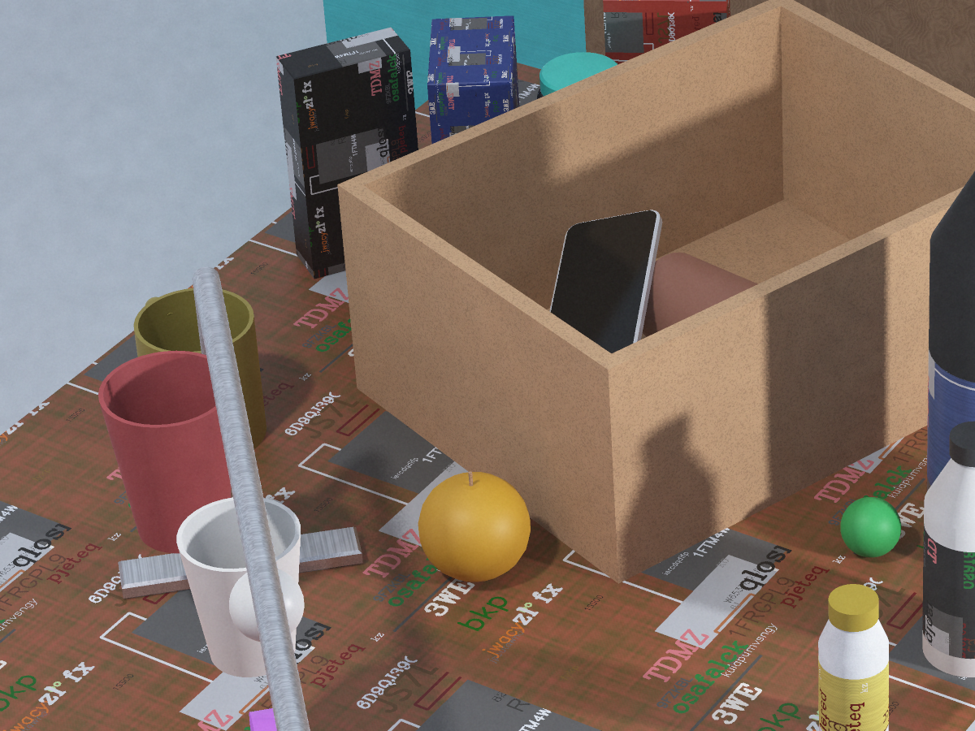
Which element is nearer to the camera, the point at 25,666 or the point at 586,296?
the point at 25,666

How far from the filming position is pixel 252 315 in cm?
248.7

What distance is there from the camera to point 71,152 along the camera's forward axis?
406.3 centimetres

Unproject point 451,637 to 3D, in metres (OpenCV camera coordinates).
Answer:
(-0.023, 0.175, 2.333)

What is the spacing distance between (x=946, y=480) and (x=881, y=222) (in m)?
0.473

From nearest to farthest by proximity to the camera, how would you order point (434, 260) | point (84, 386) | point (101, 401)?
1. point (101, 401)
2. point (434, 260)
3. point (84, 386)

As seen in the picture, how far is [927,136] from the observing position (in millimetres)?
2565

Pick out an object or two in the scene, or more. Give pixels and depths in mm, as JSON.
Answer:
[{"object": "bottle", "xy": [853, 663], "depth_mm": 2165}, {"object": "box", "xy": [341, 130], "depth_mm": 2637}]

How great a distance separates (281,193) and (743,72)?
4.494 ft

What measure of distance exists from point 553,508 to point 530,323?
0.463ft

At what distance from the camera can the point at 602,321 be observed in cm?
250.8

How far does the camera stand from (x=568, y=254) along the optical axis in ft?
8.435

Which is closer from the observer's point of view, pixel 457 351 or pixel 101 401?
pixel 101 401

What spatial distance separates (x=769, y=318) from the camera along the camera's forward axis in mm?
2346

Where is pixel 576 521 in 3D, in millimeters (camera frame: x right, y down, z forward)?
(59, 103, 2383)

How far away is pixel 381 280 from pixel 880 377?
347 millimetres

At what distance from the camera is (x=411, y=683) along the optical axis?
7.533 feet

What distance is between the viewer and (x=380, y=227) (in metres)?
2.450
